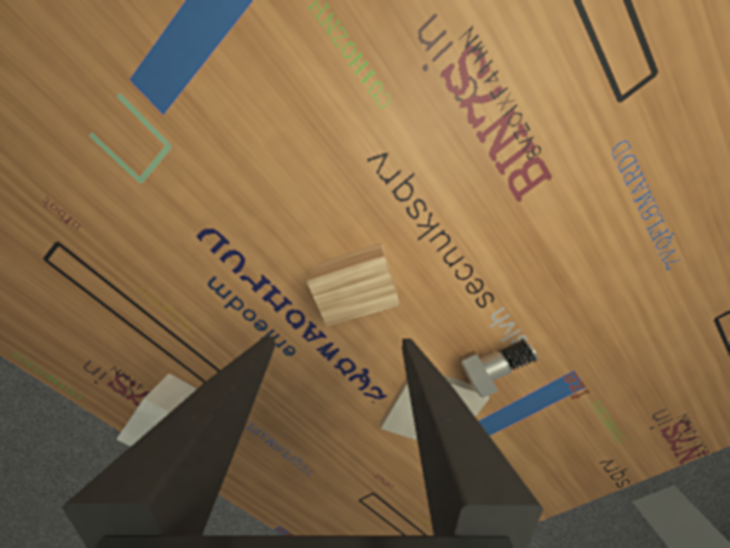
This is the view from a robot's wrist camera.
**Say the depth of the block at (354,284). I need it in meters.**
0.172 meters

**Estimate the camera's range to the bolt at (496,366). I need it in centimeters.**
20.9 centimeters

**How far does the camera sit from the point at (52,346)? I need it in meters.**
0.238 meters

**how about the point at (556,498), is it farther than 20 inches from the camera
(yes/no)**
no

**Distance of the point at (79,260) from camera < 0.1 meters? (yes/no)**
no

